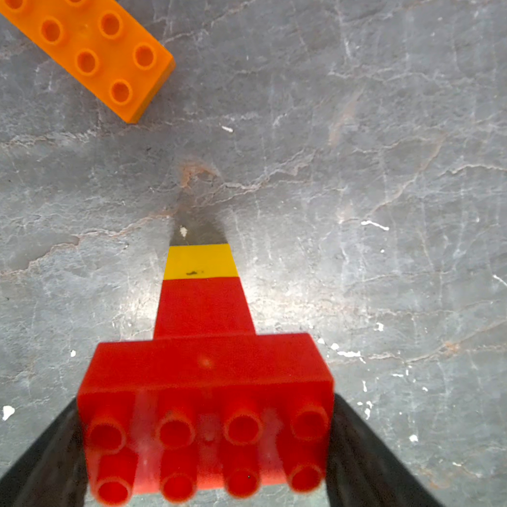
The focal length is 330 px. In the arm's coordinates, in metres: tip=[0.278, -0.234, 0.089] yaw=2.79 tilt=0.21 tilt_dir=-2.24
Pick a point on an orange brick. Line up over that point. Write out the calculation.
Orange brick: pixel (83, 26)
Going straight down, the gripper lands at: (209, 404)
Error right in the image: about -0.045 m
Error up in the image: about 0.108 m
Image right, in the arm's axes = (cos(yaw), sin(yaw)) = (cos(2.79), sin(2.79)) = (-0.939, 0.344)
Image up, in the arm's axes = (-sin(yaw), cos(yaw)) = (-0.344, -0.939)
Move = error right * image right + error up * image up = -0.045 * (-0.939, 0.344) + 0.108 * (-0.344, -0.939) = (0.005, -0.117) m
New position = tip + move = (0.278, -0.234) + (0.005, -0.117) = (0.283, -0.351) m
Distance to move = sqrt(0.005^2 + (-0.117)^2) = 0.117 m
Lined up to begin with (within 0.02 m)? 0.117 >= 0.02, so no
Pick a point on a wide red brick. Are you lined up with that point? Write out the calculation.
Wide red brick: pixel (203, 368)
Going straight down, the gripper lands at: (209, 404)
Error right in the image: about -0.002 m
Error up in the image: about 0.014 m
Image right, in the arm's axes = (cos(yaw), sin(yaw)) = (cos(2.79), sin(2.79)) = (-0.939, 0.344)
Image up, in the arm's axes = (-sin(yaw), cos(yaw)) = (-0.344, -0.939)
Move = error right * image right + error up * image up = -0.002 * (-0.939, 0.344) + 0.014 * (-0.344, -0.939) = (-0.003, -0.014) m
New position = tip + move = (0.278, -0.234) + (-0.003, -0.014) = (0.275, -0.248) m
Distance to move = sqrt((-0.003)^2 + (-0.014)^2) = 0.014 m
Lined up (within 0.02 m)? 0.014 < 0.02, so yes
